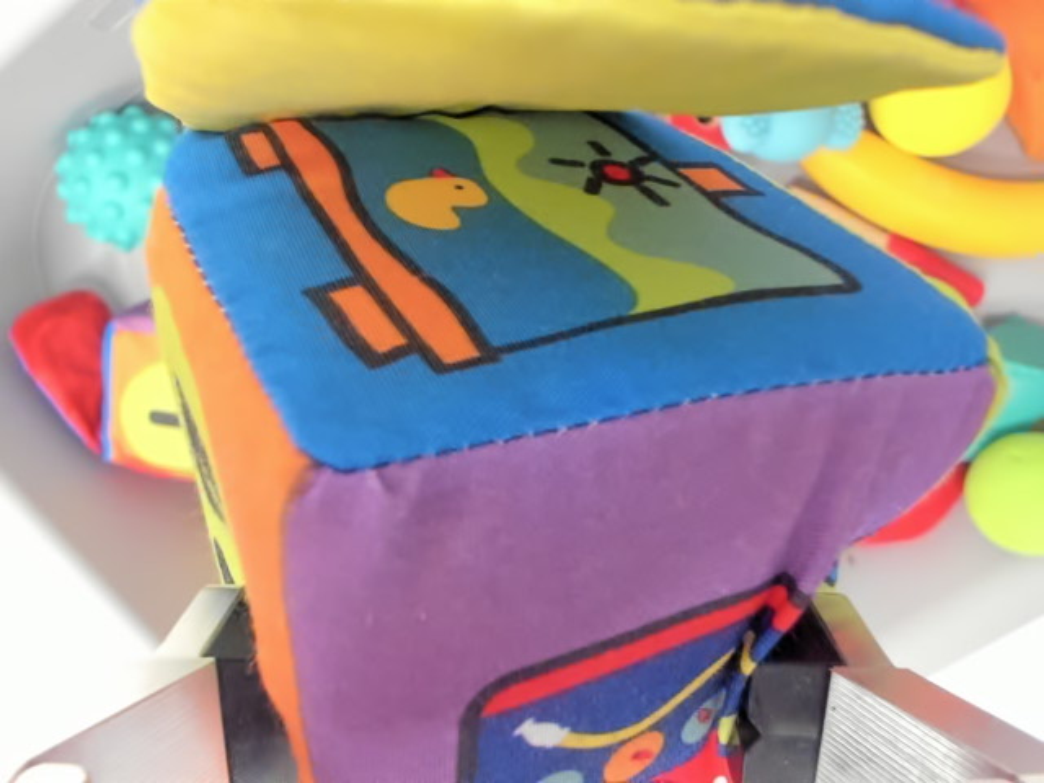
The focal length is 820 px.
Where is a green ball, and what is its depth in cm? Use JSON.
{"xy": [1005, 477], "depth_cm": 41.3}
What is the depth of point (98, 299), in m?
0.451
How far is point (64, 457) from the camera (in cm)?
41.4
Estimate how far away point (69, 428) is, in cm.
42.1
